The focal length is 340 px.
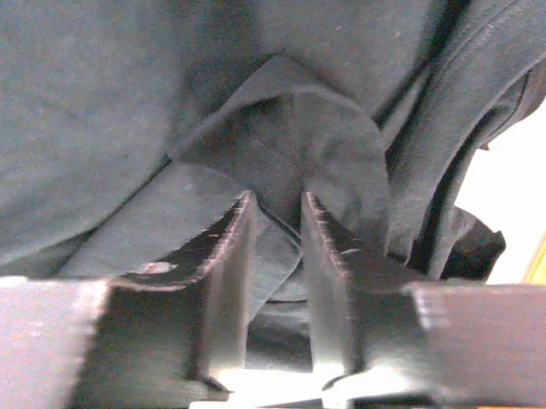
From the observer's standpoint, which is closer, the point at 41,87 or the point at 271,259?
the point at 41,87

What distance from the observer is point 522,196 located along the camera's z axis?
0.600ft

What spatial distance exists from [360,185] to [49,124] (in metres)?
0.136

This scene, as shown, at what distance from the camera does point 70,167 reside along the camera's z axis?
0.144m

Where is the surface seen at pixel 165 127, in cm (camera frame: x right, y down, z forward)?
(-4.8, -3.4, 14.4)

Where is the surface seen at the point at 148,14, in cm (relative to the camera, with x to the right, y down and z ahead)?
(-4.8, -7.2, 12.3)

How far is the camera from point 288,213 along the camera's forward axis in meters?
0.152

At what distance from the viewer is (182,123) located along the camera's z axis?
14.5 cm

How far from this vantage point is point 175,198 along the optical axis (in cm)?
15.5

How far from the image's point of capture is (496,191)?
18.0 centimetres

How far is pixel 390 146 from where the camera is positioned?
164mm

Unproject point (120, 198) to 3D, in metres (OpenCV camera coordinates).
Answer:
(-0.073, -0.004, 0.155)

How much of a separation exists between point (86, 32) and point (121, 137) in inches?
1.59

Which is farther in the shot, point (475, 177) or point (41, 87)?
point (475, 177)

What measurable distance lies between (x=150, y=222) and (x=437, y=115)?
14.2 cm

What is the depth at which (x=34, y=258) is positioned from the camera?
16.1 cm

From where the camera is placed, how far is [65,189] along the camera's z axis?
14.8 centimetres

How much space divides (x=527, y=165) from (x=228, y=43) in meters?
0.165

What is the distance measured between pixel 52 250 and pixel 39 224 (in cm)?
1.7

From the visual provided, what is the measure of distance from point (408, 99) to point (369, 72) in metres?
0.024
